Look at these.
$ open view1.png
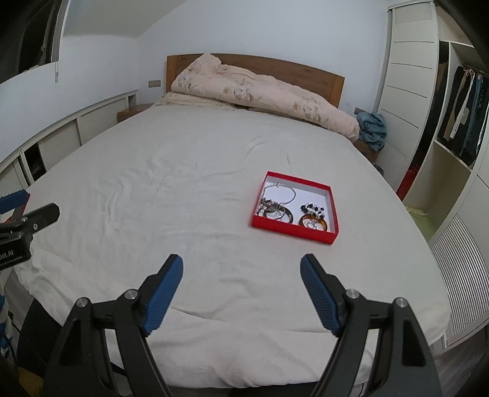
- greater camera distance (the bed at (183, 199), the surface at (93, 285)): bed at (183, 199)
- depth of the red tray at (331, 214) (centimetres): 45.6
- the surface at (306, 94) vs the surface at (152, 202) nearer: surface at (152, 202)
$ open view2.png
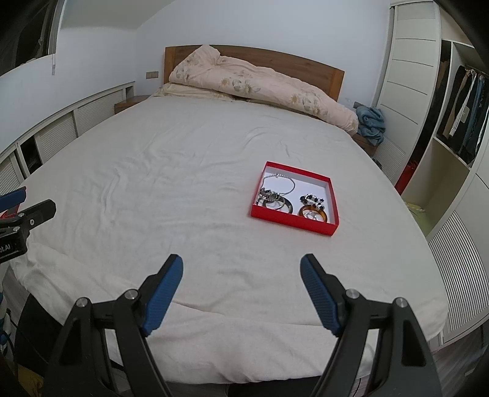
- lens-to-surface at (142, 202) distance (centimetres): 40.9
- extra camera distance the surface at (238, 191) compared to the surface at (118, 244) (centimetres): 16.8
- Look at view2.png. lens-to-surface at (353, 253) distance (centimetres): 37.2
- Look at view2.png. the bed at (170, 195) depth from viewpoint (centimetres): 43.8
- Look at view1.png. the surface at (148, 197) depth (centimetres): 46.2
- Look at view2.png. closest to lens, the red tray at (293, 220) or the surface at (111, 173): red tray at (293, 220)
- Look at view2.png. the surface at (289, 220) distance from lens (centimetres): 40.1
